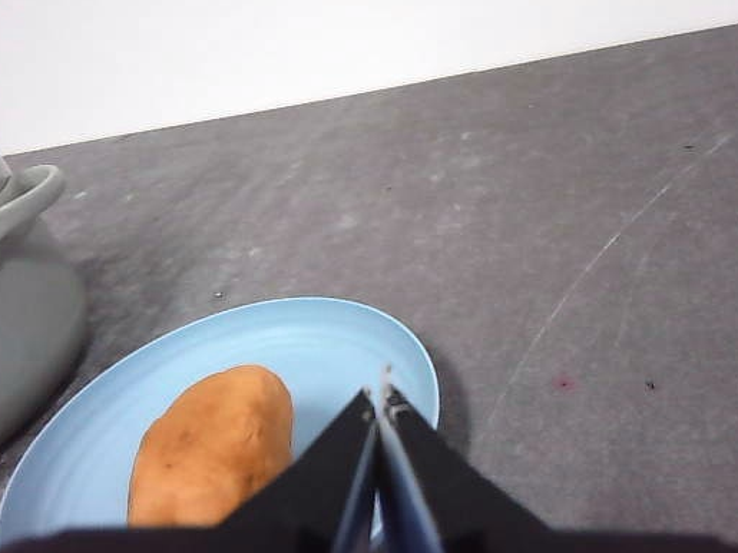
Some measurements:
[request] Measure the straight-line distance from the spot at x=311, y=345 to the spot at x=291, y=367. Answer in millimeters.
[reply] 17 mm
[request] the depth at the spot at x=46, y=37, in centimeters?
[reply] 82.2 cm
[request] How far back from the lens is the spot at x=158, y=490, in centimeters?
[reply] 23.0 cm
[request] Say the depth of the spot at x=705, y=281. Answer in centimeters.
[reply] 33.3 cm
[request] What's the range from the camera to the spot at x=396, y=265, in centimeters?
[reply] 42.4 cm
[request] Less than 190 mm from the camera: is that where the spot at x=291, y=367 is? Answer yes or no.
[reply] No
